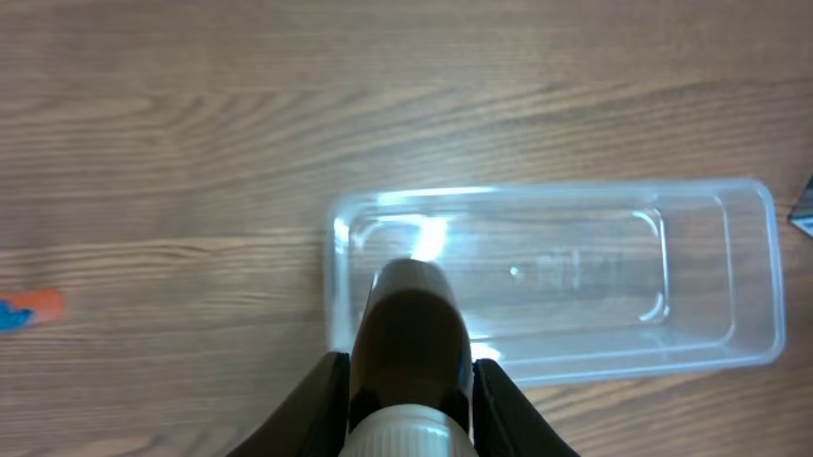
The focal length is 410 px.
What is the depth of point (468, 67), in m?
0.381
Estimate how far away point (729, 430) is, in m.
0.390
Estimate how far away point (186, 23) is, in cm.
35.6
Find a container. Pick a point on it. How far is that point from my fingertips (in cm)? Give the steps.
Where the fingertips would meet: at (403, 375), depth ~ 9.5 cm
Container: at (616, 277), depth ~ 38.5 cm
Ahead = object depth - fingertip depth = 38.5 - 9.5 = 29.0 cm
Right of the fingertips ~ 19.7 cm
Down from the fingertips ~ 1.1 cm
Total distance = sqrt(ahead**2 + right**2 + down**2) = sqrt(29.0**2 + 19.7**2 + 1.1**2) = 35.1 cm
